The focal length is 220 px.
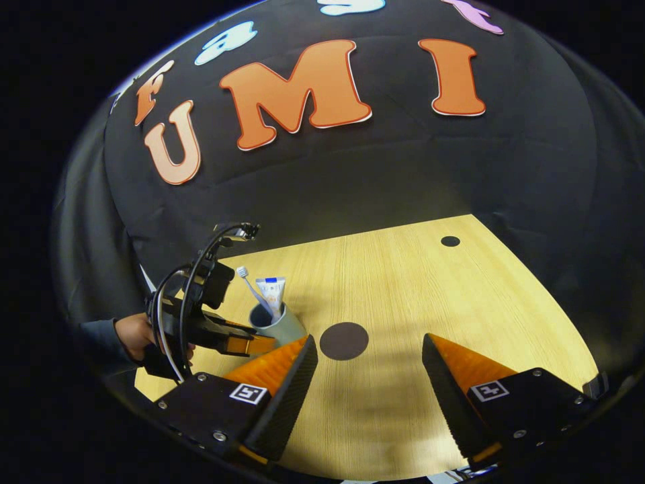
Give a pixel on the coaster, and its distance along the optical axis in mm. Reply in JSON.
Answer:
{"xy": [343, 340], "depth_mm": 339}

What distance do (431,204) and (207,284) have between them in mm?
585

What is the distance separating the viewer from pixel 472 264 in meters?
0.386

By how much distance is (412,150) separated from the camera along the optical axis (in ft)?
1.517

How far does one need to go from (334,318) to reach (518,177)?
662 mm

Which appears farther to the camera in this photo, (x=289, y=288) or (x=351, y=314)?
(x=289, y=288)

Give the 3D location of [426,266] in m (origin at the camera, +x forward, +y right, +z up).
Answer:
(0.438, 0.229, -0.062)

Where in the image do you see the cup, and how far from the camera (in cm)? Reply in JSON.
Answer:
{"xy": [280, 326], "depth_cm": 31.0}

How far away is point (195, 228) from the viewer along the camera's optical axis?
72.6cm

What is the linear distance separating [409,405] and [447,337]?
14.0cm

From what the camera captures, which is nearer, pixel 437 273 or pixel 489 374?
pixel 489 374

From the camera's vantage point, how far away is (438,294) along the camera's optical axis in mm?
357

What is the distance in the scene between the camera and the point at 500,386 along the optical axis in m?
0.046

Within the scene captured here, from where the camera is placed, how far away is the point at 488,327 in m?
0.247

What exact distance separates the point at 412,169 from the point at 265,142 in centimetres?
39.8

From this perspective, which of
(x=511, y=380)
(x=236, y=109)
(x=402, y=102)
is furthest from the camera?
(x=236, y=109)

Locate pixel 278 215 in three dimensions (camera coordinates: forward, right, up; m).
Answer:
(0.655, -0.138, 0.092)

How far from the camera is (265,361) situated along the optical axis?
110mm

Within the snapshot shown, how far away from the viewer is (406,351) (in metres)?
0.278
